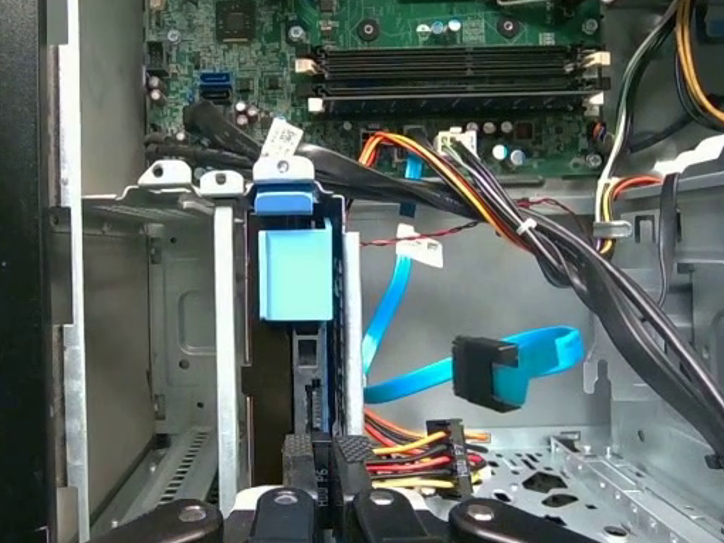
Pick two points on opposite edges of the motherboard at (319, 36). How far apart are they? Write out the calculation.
True size ≈ 24.3 cm
Endpoints: (146, 36), (599, 36)
Apparent size = 599 − 146 = 453 px
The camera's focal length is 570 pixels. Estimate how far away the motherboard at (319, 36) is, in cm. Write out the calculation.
Depth = focal length × true size / apparent size = 570 × 24.3 / 453 = 30.6 cm
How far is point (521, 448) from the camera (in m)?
0.310
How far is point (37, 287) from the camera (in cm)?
14.7
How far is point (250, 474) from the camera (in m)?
0.167
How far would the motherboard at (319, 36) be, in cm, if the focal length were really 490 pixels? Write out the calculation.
Depth = focal length × true size / apparent size = 490 × 24.3 / 453 = 26.3 cm
